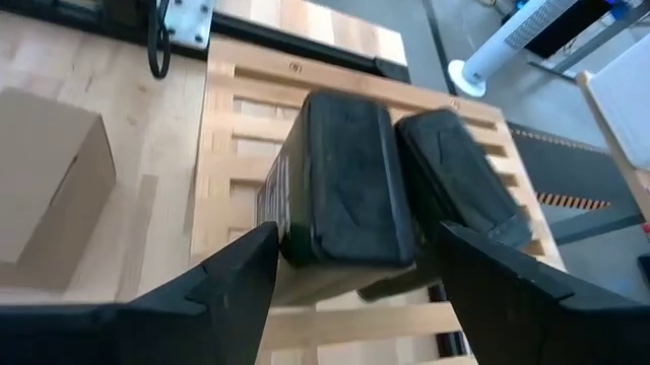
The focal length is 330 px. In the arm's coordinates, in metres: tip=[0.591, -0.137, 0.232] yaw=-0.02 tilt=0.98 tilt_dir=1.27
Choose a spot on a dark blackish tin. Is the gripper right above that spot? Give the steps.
Dark blackish tin: pixel (345, 183)
Where the gripper would land: (355, 238)
Gap right in the picture ≈ -0.011 m
Gap up in the picture ≈ 0.009 m
Picture right, in the arm's axes = (cos(yaw), sin(yaw)) = (cos(-0.02), sin(-0.02)) = (1.000, -0.020)
Picture up, in the arm's axes = (-sin(yaw), cos(yaw)) = (0.020, 1.000)
Move = gap right · picture right + gap up · picture up = -0.011 · (1.000, -0.020) + 0.009 · (0.020, 1.000) = (-0.011, 0.009) m
Goal = tip + move = (0.591, -0.137) + (-0.011, 0.009) = (0.580, -0.128) m
Length of the move = √((-0.011)² + 0.009²) = 0.014 m
Lined up (within 0.02 m)? 0.014 < 0.02, so yes
